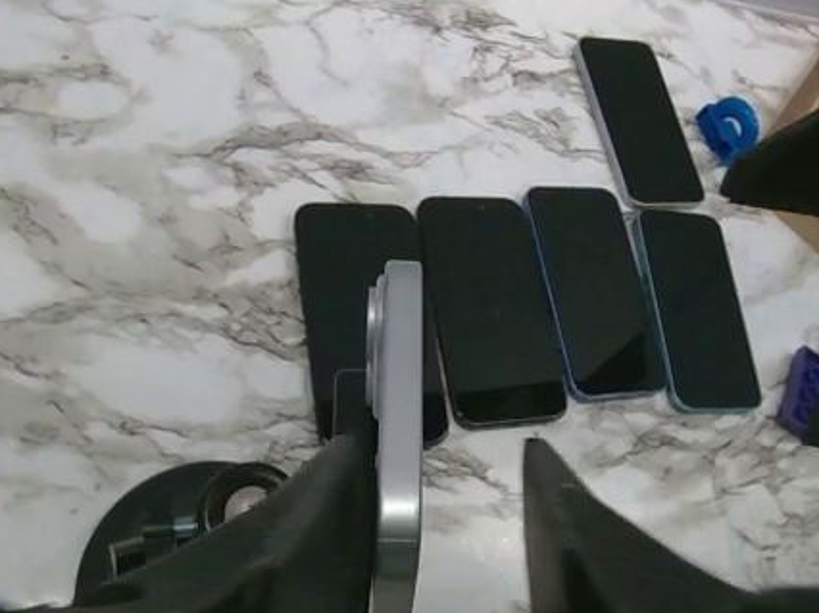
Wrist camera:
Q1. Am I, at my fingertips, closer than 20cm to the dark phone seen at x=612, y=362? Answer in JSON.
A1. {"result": false}

